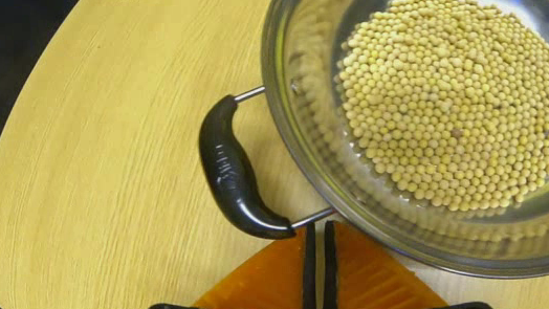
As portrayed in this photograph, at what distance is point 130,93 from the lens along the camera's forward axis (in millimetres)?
270

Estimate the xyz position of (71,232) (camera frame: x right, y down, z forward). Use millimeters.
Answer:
(-168, 81, 236)

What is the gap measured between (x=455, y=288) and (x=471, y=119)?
12.4 centimetres

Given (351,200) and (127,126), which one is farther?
(127,126)

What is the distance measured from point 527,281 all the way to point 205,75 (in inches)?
11.28

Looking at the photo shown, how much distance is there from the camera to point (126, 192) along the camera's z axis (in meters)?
0.237

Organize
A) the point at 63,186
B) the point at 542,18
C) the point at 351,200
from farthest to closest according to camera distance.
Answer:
the point at 63,186 > the point at 542,18 > the point at 351,200

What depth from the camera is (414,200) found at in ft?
0.600

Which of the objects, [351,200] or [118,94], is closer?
[351,200]

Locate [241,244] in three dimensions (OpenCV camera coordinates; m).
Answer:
(-0.022, 0.066, 0.207)

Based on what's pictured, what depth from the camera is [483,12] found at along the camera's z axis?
205 mm

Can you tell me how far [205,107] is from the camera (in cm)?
24.9

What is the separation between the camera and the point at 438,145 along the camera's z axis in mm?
191

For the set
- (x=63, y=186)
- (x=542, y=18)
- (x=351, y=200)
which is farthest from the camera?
(x=63, y=186)

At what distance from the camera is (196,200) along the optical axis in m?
0.224

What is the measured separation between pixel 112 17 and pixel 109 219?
243 millimetres

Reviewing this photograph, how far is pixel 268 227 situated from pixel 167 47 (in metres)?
0.218

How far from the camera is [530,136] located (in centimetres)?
17.4

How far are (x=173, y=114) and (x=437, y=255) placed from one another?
8.34 inches

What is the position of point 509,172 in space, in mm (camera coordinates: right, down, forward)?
(143, 20, 172)

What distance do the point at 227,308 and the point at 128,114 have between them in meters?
0.218

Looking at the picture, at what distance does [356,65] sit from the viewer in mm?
218
